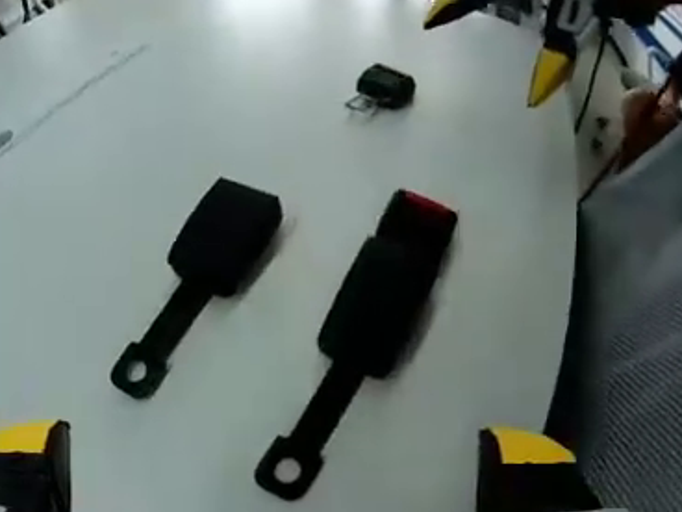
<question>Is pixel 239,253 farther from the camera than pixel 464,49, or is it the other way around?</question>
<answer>pixel 464,49</answer>
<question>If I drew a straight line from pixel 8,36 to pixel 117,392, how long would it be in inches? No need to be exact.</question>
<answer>33</answer>
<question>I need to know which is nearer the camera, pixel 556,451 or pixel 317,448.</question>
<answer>pixel 556,451</answer>
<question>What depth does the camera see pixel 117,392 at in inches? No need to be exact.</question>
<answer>8</answer>
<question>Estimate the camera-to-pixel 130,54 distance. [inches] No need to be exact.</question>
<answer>16</answer>
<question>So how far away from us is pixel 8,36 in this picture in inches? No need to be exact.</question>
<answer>20</answer>
